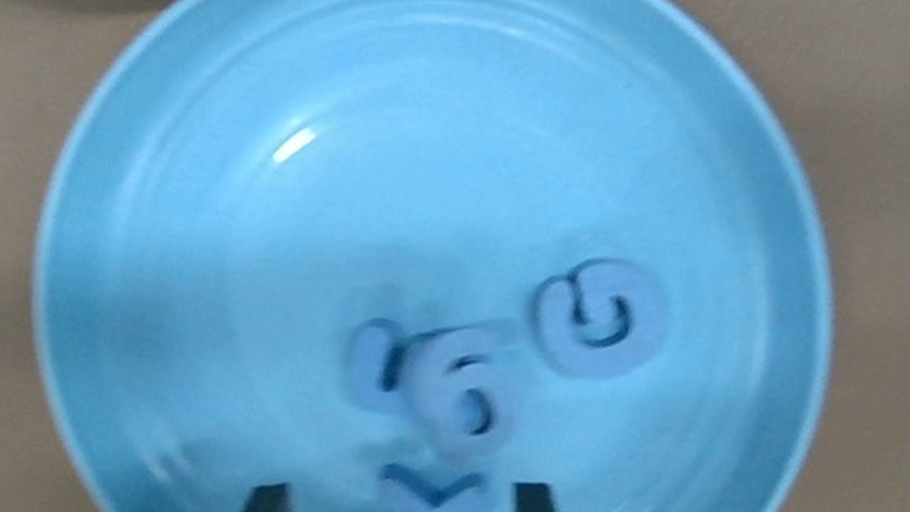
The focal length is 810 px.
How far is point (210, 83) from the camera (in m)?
0.22
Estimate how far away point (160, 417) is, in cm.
23.4
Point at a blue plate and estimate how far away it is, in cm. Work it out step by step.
Location: (396, 121)
Edge pixels: (67, 440), (792, 154)
Size in the image = sqrt((792 - 67)^2 + (440 - 154)^2) = 779 px
Real size ≈ 20.3 cm
Depth = focal length * real size / size in the image = 810 * 20.3 / 779 = 21.1 cm
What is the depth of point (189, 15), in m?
0.20
